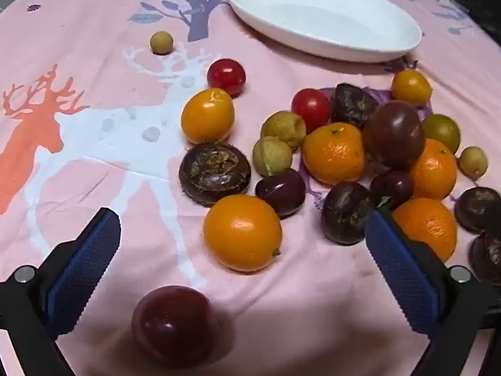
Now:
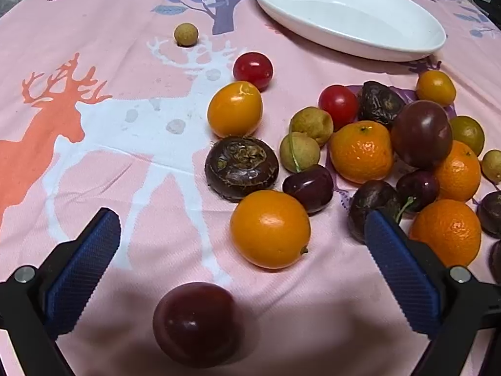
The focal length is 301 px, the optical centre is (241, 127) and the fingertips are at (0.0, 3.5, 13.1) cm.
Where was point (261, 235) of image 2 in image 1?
[232, 238]
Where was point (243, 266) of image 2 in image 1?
[218, 269]
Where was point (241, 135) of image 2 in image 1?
[214, 141]
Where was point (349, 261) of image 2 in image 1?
[324, 262]
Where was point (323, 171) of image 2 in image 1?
[294, 174]
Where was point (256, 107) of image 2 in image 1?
[228, 113]
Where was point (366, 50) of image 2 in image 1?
[341, 52]
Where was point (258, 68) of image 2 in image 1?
[231, 74]
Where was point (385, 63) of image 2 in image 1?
[360, 65]
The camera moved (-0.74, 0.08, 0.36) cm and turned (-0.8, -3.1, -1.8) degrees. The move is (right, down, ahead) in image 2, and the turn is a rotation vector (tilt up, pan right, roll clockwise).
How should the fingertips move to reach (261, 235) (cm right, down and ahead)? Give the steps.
Same point in image 1: (232, 238)
Lens distortion: too large to triangulate
Depth ≈ 12.6 cm
Right of the camera ≈ 0.9 cm
Down from the camera ≈ 4.7 cm
Offset = (right, down, depth) − fingertips = (0.9, 4.7, 12.6) − (0.0, 3.5, 13.1) = (0.9, 1.2, -0.5) cm
Between the fingers? maybe
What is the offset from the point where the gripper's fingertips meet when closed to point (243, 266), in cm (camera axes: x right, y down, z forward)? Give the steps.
Same point in image 1: (218, 269)
Lens distortion: too large to triangulate
Depth ≈ 13.9 cm
Right of the camera ≈ 0.1 cm
Down from the camera ≈ 6.9 cm
Offset = (right, down, depth) − fingertips = (0.1, 6.9, 13.9) − (0.0, 3.5, 13.1) = (0.1, 3.4, 0.8) cm
Between the fingers? no
